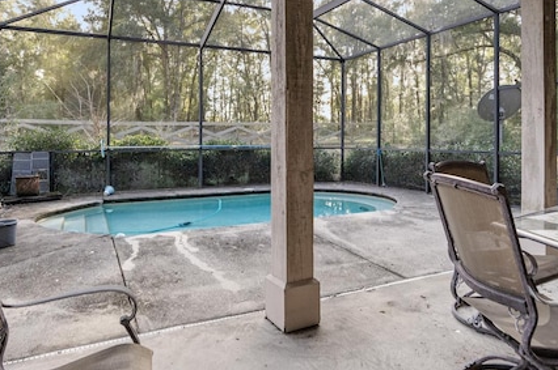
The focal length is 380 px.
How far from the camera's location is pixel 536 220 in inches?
84.1

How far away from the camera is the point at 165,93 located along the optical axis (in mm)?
9814

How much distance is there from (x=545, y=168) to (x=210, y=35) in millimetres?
7497

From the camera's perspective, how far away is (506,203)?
1374 millimetres

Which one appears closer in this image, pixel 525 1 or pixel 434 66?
pixel 525 1

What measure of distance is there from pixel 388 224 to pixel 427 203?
221cm

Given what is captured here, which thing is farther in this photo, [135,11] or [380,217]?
[135,11]

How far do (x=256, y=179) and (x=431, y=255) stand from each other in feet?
21.8

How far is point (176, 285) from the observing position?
3.11m

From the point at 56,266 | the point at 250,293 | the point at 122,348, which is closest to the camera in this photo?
the point at 122,348

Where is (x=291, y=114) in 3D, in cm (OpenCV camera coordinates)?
(7, -43, 233)

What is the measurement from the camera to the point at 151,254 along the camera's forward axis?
3.93 meters

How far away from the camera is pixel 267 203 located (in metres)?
8.88

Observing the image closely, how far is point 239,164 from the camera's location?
10.0m

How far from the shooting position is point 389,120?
31.1 feet

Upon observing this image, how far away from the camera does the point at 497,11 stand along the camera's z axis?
6809 millimetres

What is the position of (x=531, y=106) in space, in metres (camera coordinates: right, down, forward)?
(2.19, -0.69, 3.38)

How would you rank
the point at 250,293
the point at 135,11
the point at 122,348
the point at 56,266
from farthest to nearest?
the point at 135,11
the point at 56,266
the point at 250,293
the point at 122,348

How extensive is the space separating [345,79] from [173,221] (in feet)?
20.3

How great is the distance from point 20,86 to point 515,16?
34.8 ft

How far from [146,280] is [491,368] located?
249cm

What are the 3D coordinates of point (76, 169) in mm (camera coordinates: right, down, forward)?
(-4434, -351, 8237)

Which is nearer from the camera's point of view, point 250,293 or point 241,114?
point 250,293
